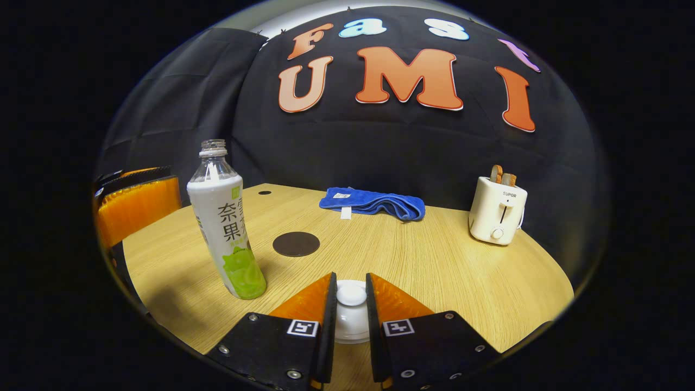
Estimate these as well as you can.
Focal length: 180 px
### In this picture, how far from the camera is the spot at pixel column 261, row 230?
a. 0.68 meters b. 0.19 meters c. 0.36 meters
c

### In this picture, how far from the camera is the spot at pixel column 220, row 236?
a. 0.03 meters b. 0.12 meters c. 0.06 meters d. 0.25 meters
b

### In this picture, how far from the camera is the spot at pixel column 256, row 140?
a. 1.48 meters b. 3.04 meters c. 6.23 meters d. 0.72 meters
d

### In this picture, how far from the camera is the spot at pixel column 388, row 273?
a. 0.09 meters b. 0.15 meters c. 0.40 meters d. 0.24 meters
d

### In this picture, how far from the camera is the spot at pixel column 291, row 258?
a. 0.18 meters b. 0.27 meters c. 0.41 meters d. 0.61 meters
b

### In this picture, how far from the camera is the spot at pixel column 296, row 316?
a. 0.03 meters b. 0.08 meters c. 0.04 meters d. 0.05 meters
b

### How far does the spot at pixel column 354, row 232 lie from the point of view of this shot?
a. 0.79 meters b. 0.38 meters
b

